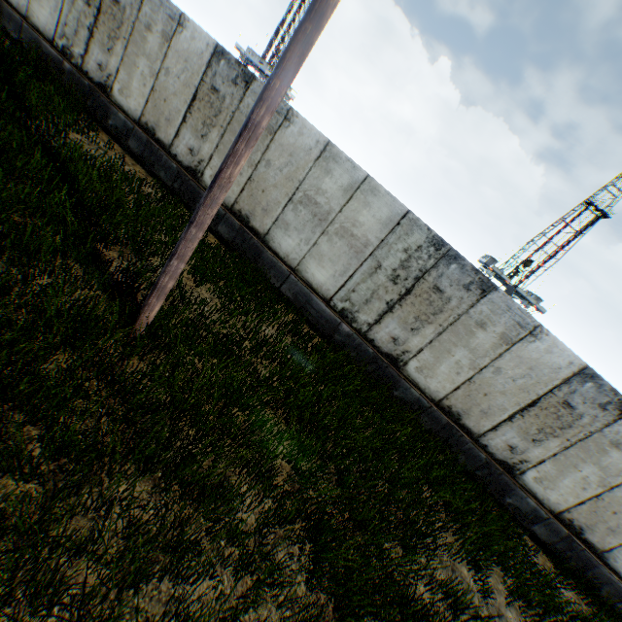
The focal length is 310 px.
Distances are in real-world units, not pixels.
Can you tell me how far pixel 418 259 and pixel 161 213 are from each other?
234 inches

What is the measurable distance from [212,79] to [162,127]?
1.93m

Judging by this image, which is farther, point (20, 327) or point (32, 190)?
point (32, 190)

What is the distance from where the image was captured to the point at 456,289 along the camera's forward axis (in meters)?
6.95

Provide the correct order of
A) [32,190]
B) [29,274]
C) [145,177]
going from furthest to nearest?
[145,177] > [32,190] > [29,274]

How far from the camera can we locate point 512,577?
6.15m

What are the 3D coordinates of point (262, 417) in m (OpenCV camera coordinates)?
(-0.73, 1.61, 4.69)

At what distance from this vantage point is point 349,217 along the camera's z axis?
24.2ft

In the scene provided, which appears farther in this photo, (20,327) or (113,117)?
(113,117)

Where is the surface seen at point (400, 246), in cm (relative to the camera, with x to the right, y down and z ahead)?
(206, -148, 713)

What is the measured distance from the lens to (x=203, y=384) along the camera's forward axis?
4.27 m

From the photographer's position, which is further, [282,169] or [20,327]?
[282,169]

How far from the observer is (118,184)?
6652mm

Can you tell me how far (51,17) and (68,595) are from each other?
13595mm

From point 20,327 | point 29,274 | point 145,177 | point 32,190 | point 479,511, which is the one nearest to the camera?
point 20,327

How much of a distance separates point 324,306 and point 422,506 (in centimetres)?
473

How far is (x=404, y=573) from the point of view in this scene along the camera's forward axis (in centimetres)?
441

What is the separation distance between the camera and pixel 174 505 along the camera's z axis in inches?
132

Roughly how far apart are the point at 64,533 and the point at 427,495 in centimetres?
613

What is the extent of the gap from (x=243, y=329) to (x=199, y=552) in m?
3.89

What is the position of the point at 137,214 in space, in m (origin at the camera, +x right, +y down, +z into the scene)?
(-3.60, -2.01, 6.46)

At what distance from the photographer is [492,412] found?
287 inches

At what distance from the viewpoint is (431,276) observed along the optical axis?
7.06 m
